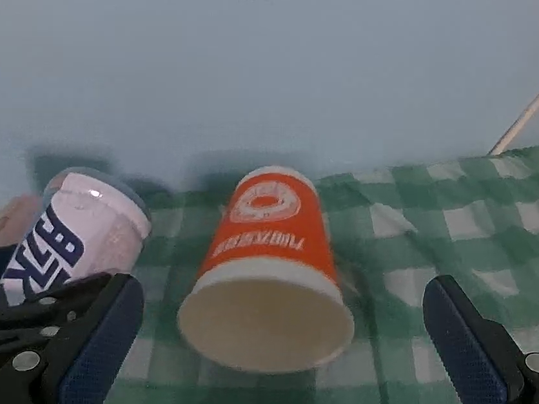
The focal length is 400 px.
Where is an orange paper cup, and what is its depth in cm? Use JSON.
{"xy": [262, 308], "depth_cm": 17.6}
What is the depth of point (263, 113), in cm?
30.2
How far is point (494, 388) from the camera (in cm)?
6.4
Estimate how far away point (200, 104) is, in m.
0.295
